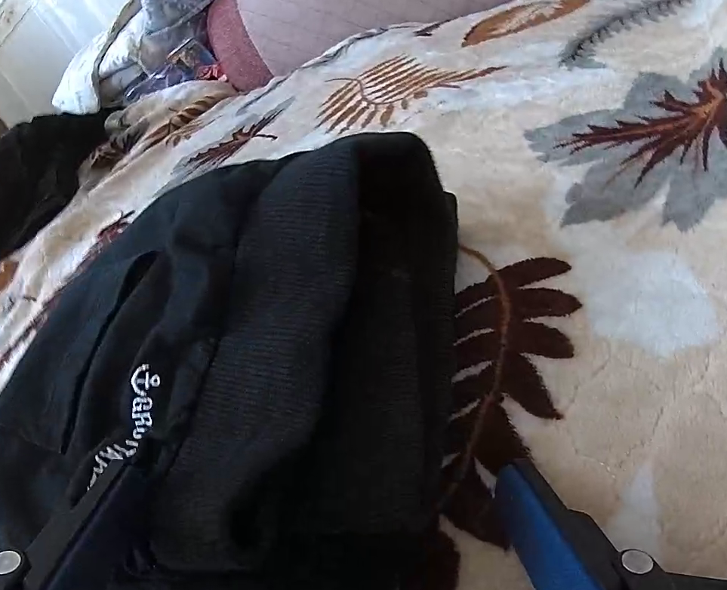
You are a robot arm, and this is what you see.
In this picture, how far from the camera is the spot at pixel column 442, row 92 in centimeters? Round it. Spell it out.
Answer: Thirty centimetres
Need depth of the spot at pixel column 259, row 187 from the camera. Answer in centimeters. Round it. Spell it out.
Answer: Fourteen centimetres
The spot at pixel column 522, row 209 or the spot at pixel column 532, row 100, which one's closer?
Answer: The spot at pixel column 522, row 209
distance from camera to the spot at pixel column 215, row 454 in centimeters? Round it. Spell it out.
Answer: Ten centimetres
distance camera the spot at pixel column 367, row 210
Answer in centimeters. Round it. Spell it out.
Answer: Fourteen centimetres
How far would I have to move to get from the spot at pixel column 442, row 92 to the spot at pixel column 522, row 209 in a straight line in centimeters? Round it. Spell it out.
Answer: Sixteen centimetres
